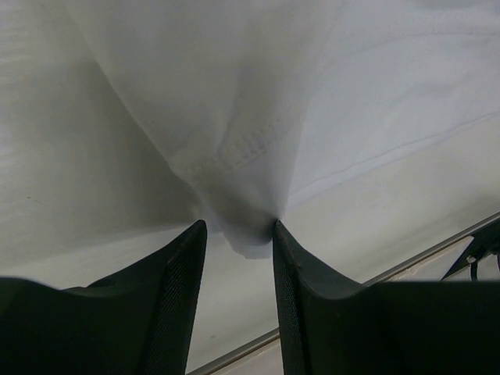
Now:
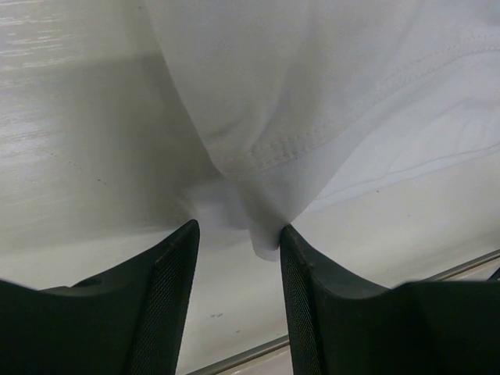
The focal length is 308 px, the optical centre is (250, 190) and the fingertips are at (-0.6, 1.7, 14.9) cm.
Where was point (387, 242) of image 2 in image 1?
[355, 234]
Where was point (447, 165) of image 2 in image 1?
[411, 151]
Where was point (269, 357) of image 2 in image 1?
[249, 358]
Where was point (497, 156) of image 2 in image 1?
[459, 138]
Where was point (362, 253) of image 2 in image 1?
[334, 247]
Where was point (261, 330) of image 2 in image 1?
[238, 333]
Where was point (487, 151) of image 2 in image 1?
[449, 134]
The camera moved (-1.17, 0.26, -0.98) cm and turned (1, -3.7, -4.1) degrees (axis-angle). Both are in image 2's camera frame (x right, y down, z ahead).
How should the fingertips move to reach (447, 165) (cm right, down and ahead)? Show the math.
Match in image 1: (411, 151)
Lens distortion: small
Without the rotation = (411, 151) rotated by (-1, 3.7, 4.1) degrees = (439, 168)
Disparity in x = 439 - 447 = -8 px, too small to triangulate
Estimated depth ~ 20.0 cm
Right of the camera ~ 13.0 cm
Down from the camera ~ -1.7 cm
From the fingertips = (right, down, depth) - fingertips = (13.0, -1.7, 20.0) - (-0.6, 1.7, 14.9) = (13.6, -3.4, 5.1) cm
Between the fingers? no
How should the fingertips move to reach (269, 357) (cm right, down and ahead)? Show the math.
Match in image 1: (249, 358)
Lens distortion: small
Without the rotation = (249, 358) rotated by (-1, 3.7, 4.1) degrees = (257, 365)
Disparity in x = 257 - 269 = -12 px
Pixels from centre = 257 - 250 = 7 px
Depth = (focal length * move right - pixels from centre * move ahead) / disparity = (308 * (-1.17) - 7 * (-0.98)) / (-12) = (-360.36 - (-6.86)) / (-12) = -353.5 / (-12) = 29.5 cm
Right of the camera ~ 1.8 cm
Down from the camera ~ 16.2 cm
From the fingertips = (right, down, depth) - fingertips = (1.8, 16.2, 29.5) - (-0.6, 1.7, 14.9) = (2.4, 14.5, 14.6) cm
Between the fingers? no
